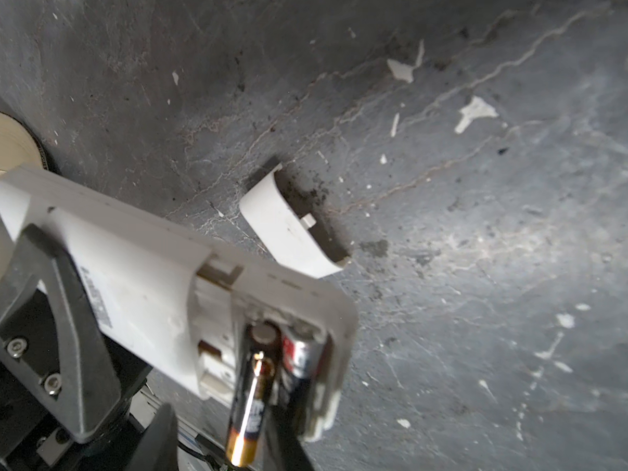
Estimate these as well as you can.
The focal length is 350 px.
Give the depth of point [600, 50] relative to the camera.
approx. 10.1 centimetres

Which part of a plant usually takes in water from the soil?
The roots

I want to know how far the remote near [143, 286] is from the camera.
approx. 8.3 centimetres

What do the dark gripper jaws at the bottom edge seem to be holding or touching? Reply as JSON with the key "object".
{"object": "battery"}

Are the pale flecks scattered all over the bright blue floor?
The floor is grey, not bright blue, though it does have pale flecks scattered on it.

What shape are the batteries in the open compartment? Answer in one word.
Cylindrical

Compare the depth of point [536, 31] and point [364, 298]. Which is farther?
point [364, 298]

